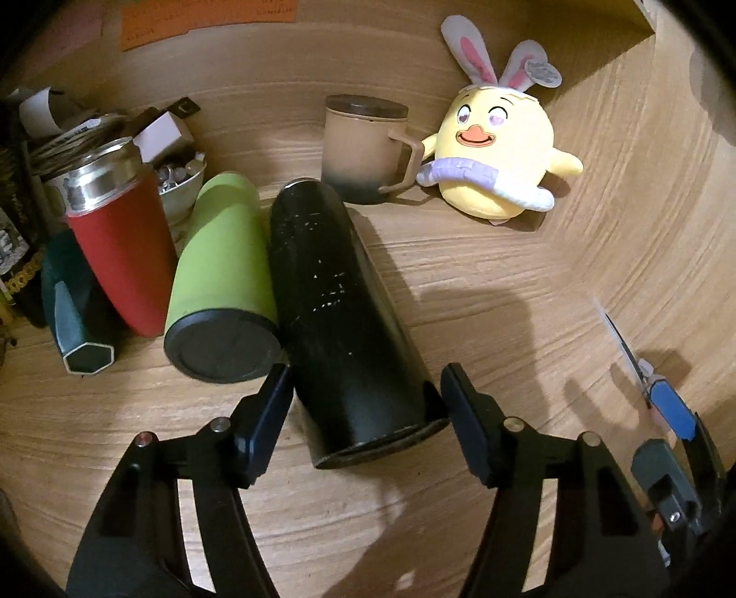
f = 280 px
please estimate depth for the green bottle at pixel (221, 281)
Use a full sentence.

The camera sees the green bottle at pixel (221, 281) at a depth of 4.8 inches.

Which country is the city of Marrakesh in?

Marrakesh is in Morocco.

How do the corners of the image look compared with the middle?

The corners are dark, while the middle is well lit.

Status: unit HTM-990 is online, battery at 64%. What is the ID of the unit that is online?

The unit that is online is HTM-990.

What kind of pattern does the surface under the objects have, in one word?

Woodgrain

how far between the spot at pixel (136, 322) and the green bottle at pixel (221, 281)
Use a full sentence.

Going straight from the spot at pixel (136, 322) to the green bottle at pixel (221, 281) covers 3.6 inches.

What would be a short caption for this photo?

Gripper reaching for a black bottle

